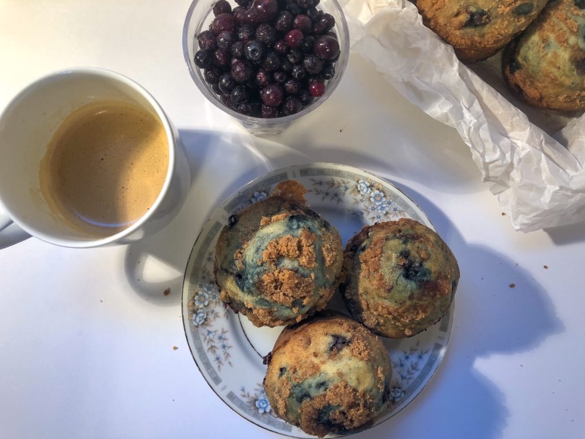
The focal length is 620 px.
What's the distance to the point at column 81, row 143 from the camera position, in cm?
35.3
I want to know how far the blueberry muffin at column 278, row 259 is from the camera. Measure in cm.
31.7
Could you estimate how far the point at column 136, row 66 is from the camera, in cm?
39.5
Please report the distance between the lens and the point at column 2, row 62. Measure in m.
0.397
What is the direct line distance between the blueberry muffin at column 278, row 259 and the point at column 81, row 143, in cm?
13.6
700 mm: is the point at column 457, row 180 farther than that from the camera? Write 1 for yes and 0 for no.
0
